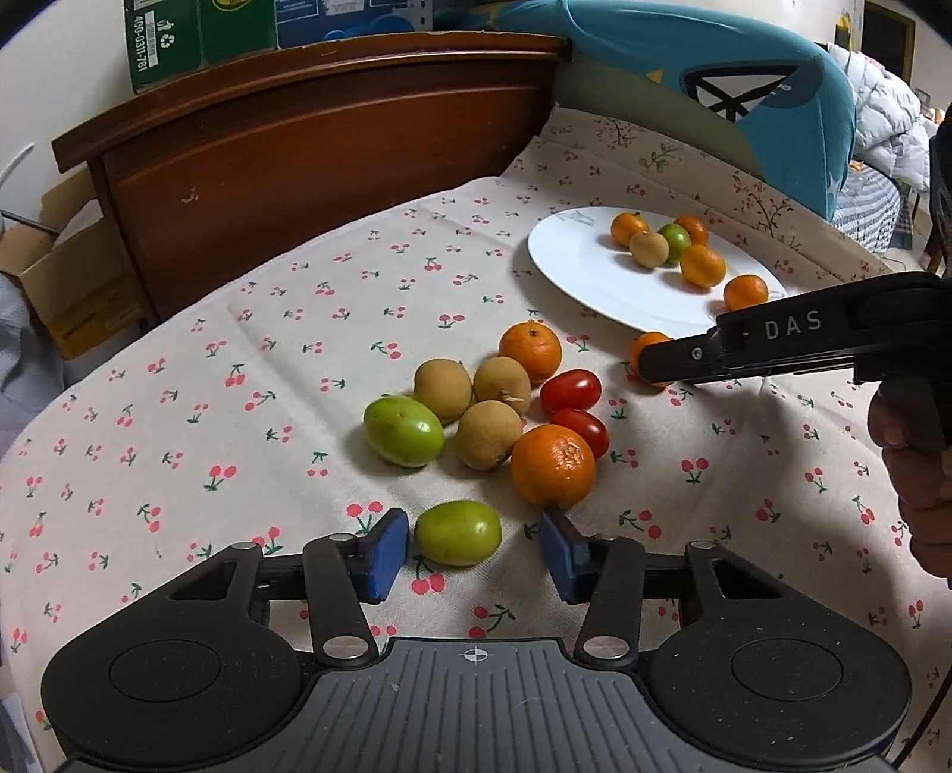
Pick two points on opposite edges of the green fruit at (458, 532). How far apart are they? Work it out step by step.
True size ≈ 2.4 cm
Edge pixels: (458, 500), (458, 568)
Apparent size = 568 - 500 = 68 px
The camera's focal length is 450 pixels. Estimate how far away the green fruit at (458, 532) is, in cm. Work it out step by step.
Depth = focal length * true size / apparent size = 450 * 2.4 / 68 = 15.9 cm
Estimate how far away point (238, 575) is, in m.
0.078
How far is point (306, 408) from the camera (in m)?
0.210
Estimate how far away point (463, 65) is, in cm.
32.8
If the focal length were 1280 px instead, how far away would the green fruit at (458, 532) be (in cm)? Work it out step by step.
Depth = focal length * true size / apparent size = 1280 * 2.4 / 68 = 45.2 cm
